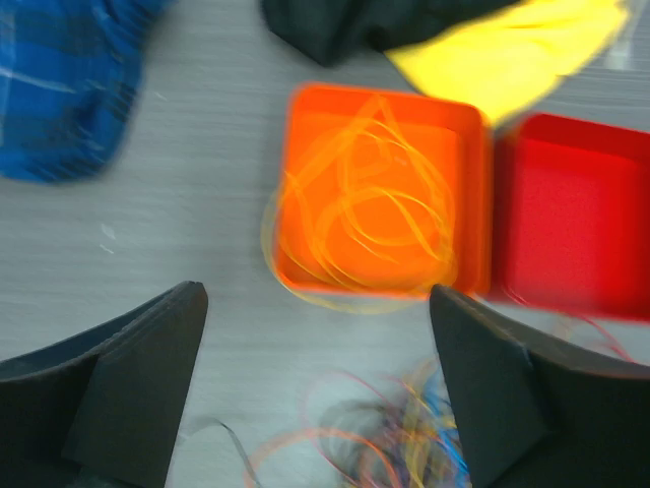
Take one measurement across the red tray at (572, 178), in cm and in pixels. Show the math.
Actual size ≈ 19.3 cm
Opposite edges: (570, 313), (575, 120)
Size in pixels = √((575 - 570)² + (313 - 120)²) = 193 px
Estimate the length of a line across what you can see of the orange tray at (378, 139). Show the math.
Actual size ≈ 19.0 cm
Opposite edges: (379, 295), (394, 93)
Size in pixels = √((394 - 379)² + (295 - 93)²) = 203 px
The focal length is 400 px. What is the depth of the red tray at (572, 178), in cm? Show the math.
Depth = focal length · actual size / size in pixels = 400 · 19.3 / 193 = 40.0 cm
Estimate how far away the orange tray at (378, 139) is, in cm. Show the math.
Depth = focal length · actual size / size in pixels = 400 · 19.0 / 203 = 37.4 cm
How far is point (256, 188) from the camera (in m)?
0.397
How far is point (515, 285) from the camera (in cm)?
40.5
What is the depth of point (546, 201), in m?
0.422
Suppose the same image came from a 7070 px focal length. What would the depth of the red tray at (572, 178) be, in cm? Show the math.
Depth = focal length · actual size / size in pixels = 7070 · 19.3 / 193 = 707.0 cm
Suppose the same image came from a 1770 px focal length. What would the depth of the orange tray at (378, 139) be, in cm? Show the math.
Depth = focal length · actual size / size in pixels = 1770 · 19.0 / 203 = 165.7 cm
